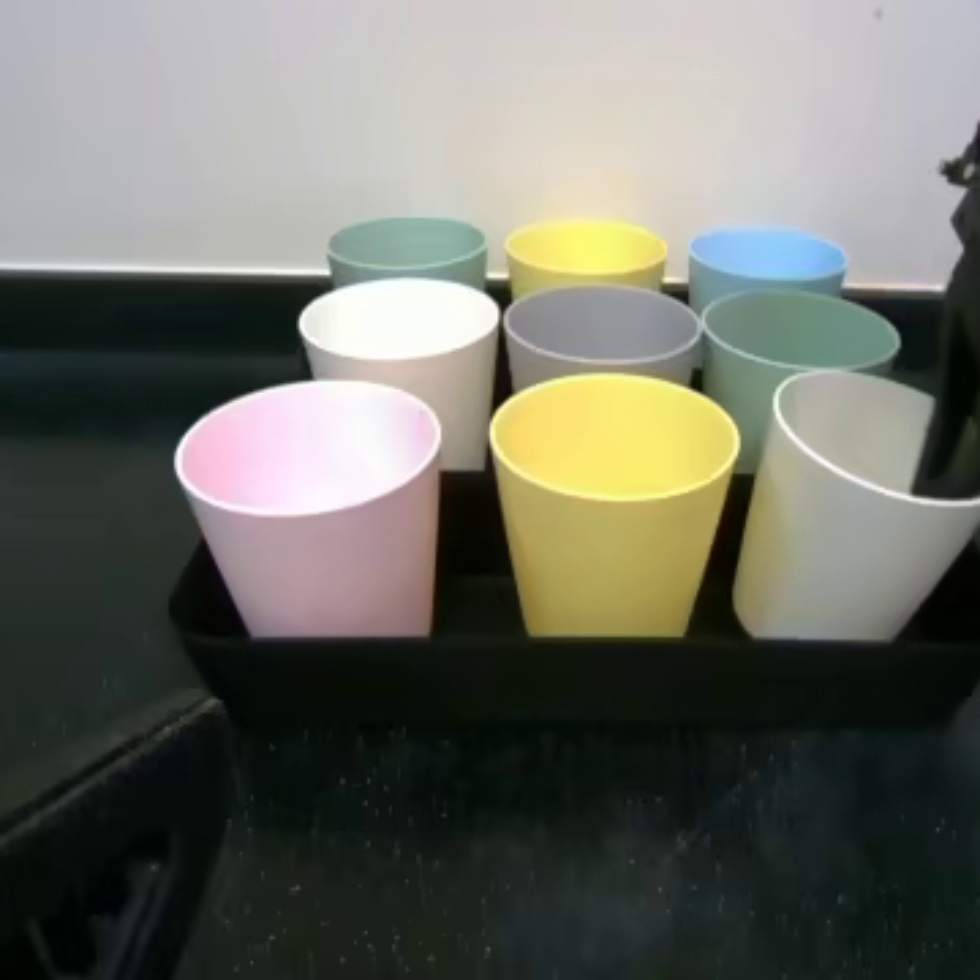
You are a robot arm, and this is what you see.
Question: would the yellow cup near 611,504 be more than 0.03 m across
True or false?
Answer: true

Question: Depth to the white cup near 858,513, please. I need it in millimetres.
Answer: It's 254 mm away.

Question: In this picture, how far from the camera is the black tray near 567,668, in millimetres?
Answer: 273 mm.

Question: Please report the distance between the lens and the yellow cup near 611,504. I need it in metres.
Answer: The yellow cup near 611,504 sits about 0.246 m away.

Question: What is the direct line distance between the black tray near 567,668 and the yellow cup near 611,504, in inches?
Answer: That's roughly 2.3 in.

